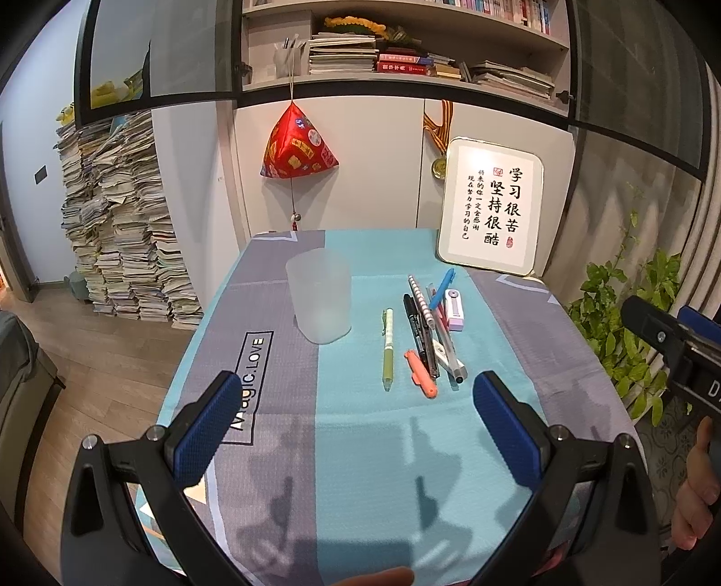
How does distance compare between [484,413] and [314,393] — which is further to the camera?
[314,393]

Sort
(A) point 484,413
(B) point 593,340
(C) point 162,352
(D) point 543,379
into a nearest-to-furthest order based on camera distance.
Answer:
1. (A) point 484,413
2. (D) point 543,379
3. (B) point 593,340
4. (C) point 162,352

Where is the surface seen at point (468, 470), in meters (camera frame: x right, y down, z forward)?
(0.100, 0.164, 0.204)

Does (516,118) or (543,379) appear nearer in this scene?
(543,379)

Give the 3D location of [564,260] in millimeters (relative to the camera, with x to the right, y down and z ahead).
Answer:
(787, -128, 853)

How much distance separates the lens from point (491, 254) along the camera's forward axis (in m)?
0.463

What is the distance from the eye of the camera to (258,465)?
0.207 m

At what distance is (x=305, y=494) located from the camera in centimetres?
19.0

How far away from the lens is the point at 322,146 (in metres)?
0.608

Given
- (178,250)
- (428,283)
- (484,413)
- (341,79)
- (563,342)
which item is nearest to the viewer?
(484,413)

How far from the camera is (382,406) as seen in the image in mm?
267

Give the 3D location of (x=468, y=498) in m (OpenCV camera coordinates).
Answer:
(0.095, 0.181, 0.181)

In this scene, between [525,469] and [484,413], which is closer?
[525,469]

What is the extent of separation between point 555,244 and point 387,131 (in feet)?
2.483

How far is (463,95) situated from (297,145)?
1.565 ft

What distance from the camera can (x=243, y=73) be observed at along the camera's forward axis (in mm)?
549

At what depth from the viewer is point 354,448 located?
229 millimetres

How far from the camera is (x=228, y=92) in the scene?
514 mm

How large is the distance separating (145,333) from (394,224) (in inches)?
47.15

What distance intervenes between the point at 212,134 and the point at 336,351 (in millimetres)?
650

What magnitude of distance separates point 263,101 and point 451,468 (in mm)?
859

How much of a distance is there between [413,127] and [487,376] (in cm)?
71.7

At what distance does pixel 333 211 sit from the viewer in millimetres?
782
